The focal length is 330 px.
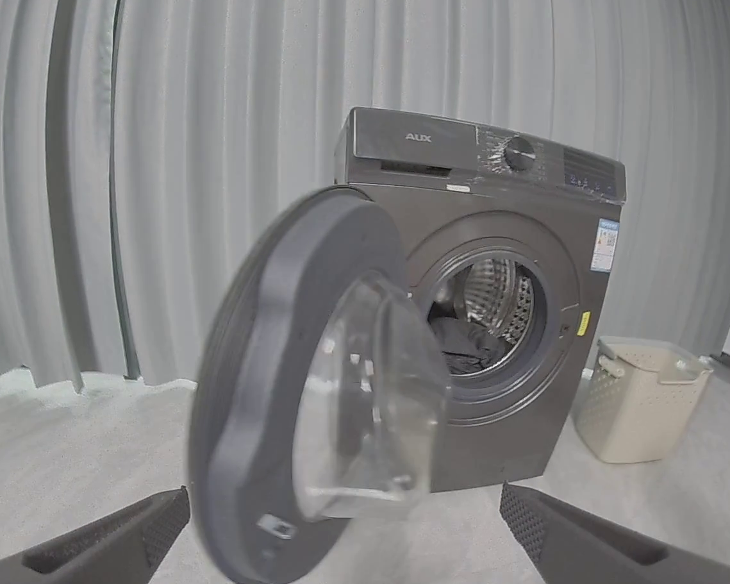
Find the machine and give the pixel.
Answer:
(494, 295)

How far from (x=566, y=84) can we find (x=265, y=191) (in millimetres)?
1204

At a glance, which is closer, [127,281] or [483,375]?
[483,375]

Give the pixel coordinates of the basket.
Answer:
[639, 397]

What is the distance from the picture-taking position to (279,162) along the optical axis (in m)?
1.011

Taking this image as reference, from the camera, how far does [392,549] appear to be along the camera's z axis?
0.596 meters

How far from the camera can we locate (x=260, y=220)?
103.7 centimetres

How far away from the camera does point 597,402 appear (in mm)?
932

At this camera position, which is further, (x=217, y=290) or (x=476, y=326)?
(x=217, y=290)

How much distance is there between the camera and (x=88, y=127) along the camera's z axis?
794mm

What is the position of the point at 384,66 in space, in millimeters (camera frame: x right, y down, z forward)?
(70, -703, 940)

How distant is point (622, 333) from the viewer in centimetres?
147.6

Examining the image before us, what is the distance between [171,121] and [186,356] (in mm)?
817

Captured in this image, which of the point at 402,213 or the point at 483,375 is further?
the point at 483,375

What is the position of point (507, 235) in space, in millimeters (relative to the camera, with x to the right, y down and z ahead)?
(268, -108, 602)

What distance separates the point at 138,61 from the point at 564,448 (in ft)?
6.099

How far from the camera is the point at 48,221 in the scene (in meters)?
0.741

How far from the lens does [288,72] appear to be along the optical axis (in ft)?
3.073

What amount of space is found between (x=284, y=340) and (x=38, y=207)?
1.109 m
